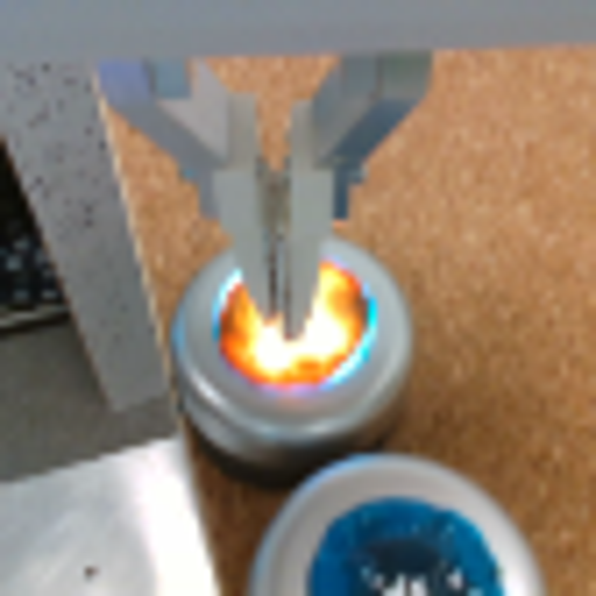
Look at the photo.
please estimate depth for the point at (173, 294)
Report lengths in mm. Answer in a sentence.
The range from the camera to the point at (173, 294) is 257 millimeters.
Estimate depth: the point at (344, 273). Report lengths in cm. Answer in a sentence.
The point at (344, 273) is at a depth of 20.8 centimeters.
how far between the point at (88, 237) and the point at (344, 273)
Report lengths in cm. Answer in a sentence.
The actual distance between the point at (88, 237) and the point at (344, 273) is close to 102.8 centimeters.
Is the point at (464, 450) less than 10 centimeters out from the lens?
no
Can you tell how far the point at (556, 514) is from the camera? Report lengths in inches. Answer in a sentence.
The camera is separated from the point at (556, 514) by 8.5 inches.
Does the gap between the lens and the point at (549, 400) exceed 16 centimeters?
yes
